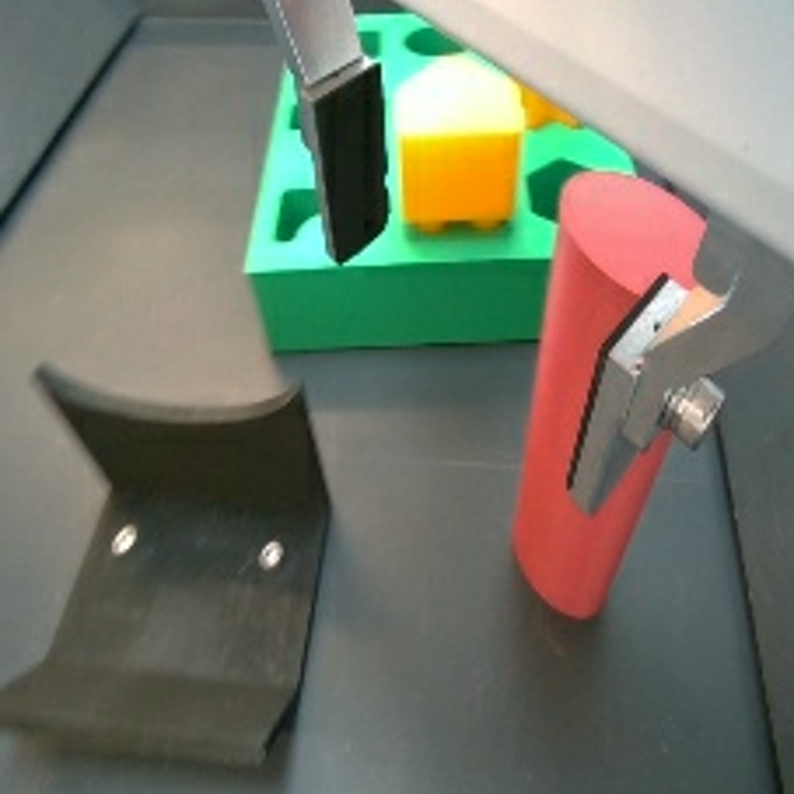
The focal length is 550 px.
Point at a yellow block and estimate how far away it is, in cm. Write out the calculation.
Position in the image: (459, 124)
Edges: (400, 143), (519, 143)
Size in the image = 519 - 400 = 119 px
Real size: about 5.9 cm
Depth = focal length * real size / size in the image = 550 * 5.9 / 119 = 27.3 cm
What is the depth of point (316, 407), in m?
0.320
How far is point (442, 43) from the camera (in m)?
0.435
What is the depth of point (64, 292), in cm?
36.9
